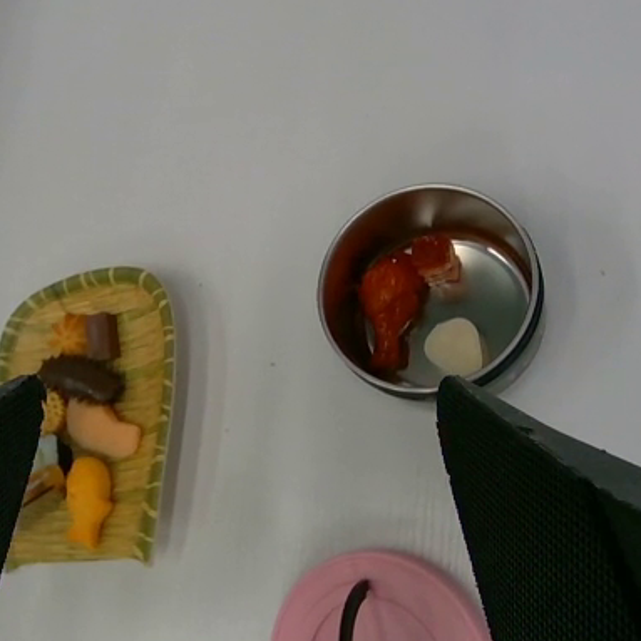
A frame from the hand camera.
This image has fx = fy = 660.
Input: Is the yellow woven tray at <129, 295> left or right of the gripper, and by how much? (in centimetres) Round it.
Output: 9 cm left
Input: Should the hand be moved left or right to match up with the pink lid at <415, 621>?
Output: right
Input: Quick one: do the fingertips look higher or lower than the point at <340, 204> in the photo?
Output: lower
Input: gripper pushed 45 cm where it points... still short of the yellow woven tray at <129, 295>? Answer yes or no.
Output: no
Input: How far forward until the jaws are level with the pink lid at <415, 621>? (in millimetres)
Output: 8 mm
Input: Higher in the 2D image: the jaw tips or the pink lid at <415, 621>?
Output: the jaw tips
